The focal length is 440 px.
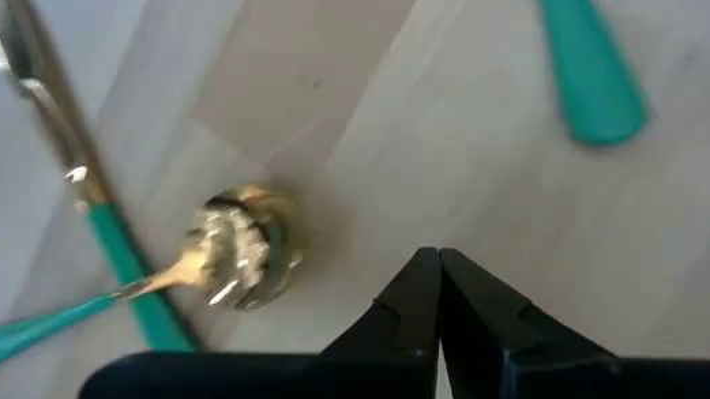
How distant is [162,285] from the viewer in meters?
0.145

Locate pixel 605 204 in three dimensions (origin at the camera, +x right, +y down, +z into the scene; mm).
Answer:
(64, 1, 109)

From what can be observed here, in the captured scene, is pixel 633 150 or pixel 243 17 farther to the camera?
pixel 243 17

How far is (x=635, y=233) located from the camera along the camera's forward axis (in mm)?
107

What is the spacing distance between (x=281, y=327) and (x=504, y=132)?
87mm

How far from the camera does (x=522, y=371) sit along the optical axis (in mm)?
51

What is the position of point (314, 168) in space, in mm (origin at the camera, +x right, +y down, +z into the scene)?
(-12, -9, 132)

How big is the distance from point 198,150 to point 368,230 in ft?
0.202

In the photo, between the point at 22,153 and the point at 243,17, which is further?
the point at 22,153

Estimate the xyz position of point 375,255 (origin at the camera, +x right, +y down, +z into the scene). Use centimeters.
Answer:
(0.6, 1.6, 12.7)

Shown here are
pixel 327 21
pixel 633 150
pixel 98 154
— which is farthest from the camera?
pixel 98 154

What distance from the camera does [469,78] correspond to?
0.119 meters

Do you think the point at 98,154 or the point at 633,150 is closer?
the point at 633,150

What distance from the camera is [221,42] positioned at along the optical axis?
0.141 meters

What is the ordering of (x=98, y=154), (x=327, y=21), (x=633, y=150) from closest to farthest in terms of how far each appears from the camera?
(x=633, y=150)
(x=327, y=21)
(x=98, y=154)

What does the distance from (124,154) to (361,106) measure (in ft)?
0.274

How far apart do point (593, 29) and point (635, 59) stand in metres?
0.013

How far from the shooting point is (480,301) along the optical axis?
7.3 cm

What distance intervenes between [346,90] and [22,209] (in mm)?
127

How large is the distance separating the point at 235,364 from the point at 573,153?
103mm

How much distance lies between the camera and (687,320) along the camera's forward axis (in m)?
0.104

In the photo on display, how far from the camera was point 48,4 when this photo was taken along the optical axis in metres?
0.162

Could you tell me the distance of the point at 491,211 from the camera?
0.385 ft
